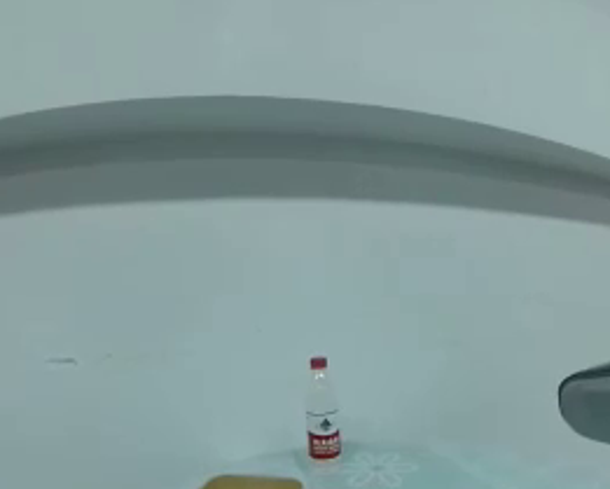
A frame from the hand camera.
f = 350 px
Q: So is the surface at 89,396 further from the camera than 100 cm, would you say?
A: No.
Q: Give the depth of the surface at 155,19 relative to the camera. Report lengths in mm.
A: 726 mm.
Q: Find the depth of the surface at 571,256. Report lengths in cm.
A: 96.3 cm.
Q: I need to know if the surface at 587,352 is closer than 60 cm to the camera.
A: No.
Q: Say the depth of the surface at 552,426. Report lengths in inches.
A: 33.0 in.
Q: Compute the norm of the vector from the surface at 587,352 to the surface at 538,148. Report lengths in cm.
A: 66.5 cm.
